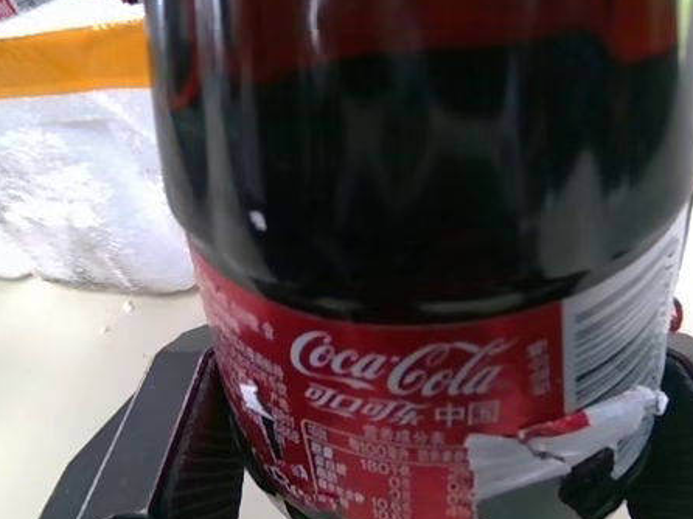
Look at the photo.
If I'm looking through this camera, how far away is pixel 246,443?
2.6 inches
Which one is less deep in the scene, pixel 27,73 or pixel 511,337?
pixel 511,337
I need to know: is pixel 611,487 over 1 inch from the camera?
yes
Give me the range from the camera to pixel 678,418.
2.7 inches
What depth does the camera see pixel 564,454 at?
2.2 inches
Tell me how far into the scene pixel 681,485 sits, measured from the camera.
2.7 inches
